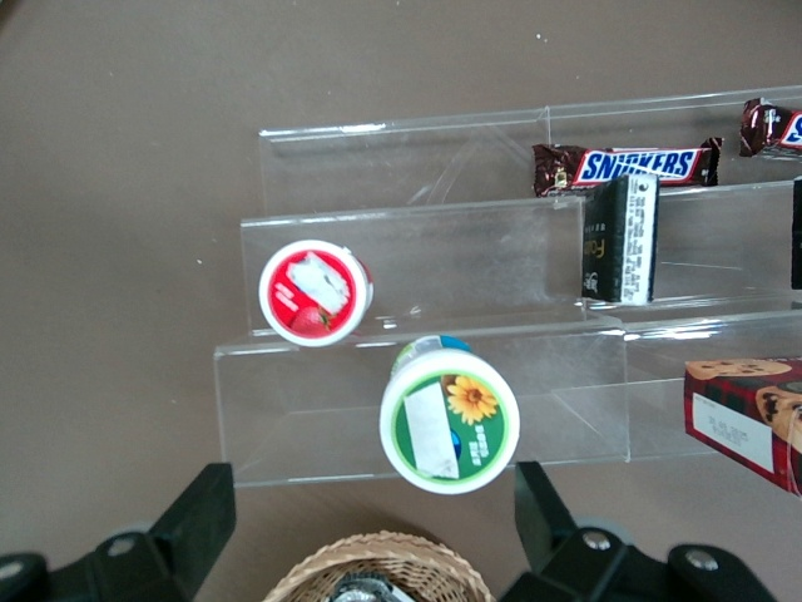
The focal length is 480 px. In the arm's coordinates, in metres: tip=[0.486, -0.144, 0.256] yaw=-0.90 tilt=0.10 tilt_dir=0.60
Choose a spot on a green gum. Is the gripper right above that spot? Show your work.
Green gum: pixel (451, 420)
Where the gripper would land: (381, 438)
Gap right in the picture ~ 0.027 m
Gap up in the picture ~ 0.007 m
Picture right, in the arm's axes = (cos(yaw), sin(yaw)) = (cos(-0.90), sin(-0.90)) = (0.622, -0.783)
Picture up, in the arm's axes = (-sin(yaw), cos(yaw)) = (0.783, 0.622)
Move = gap right * picture right + gap up * picture up = 0.027 * (0.622, -0.783) + 0.007 * (0.783, 0.622) = (0.022, -0.017) m
New position = tip + move = (0.486, -0.144) + (0.022, -0.017) = (0.508, -0.161) m
Length of the move = sqrt(0.022**2 + (-0.017)**2) = 0.028 m
Lined up (within 0.02 m)? 0.028 >= 0.02, so no
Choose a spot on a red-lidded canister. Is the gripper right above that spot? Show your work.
Red-lidded canister: pixel (315, 289)
Where the gripper would land: (381, 438)
Gap right in the picture ~ -0.034 m
Gap up in the picture ~ 0.058 m
Picture right, in the arm's axes = (cos(yaw), sin(yaw)) = (cos(-0.90), sin(-0.90)) = (0.622, -0.783)
Picture up, in the arm's axes = (-sin(yaw), cos(yaw)) = (0.783, 0.622)
Move = gap right * picture right + gap up * picture up = -0.034 * (0.622, -0.783) + 0.058 * (0.783, 0.622) = (0.024, 0.063) m
New position = tip + move = (0.486, -0.144) + (0.024, 0.063) = (0.510, -0.081) m
Length of the move = sqrt(0.024**2 + 0.063**2) = 0.067 m
Lined up (within 0.02 m)? 0.067 >= 0.02, so no
